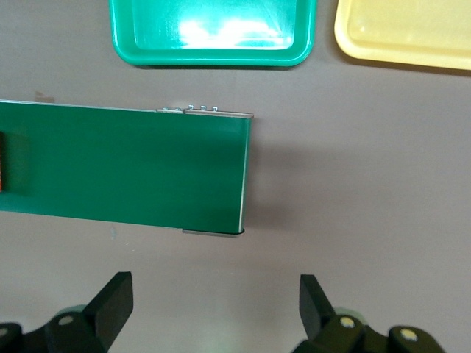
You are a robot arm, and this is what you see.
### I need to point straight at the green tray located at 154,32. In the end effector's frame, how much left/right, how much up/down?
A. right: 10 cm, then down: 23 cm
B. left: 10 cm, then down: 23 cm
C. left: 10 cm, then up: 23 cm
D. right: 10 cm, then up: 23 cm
C.

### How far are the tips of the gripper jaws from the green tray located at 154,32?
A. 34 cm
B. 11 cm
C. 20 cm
A.

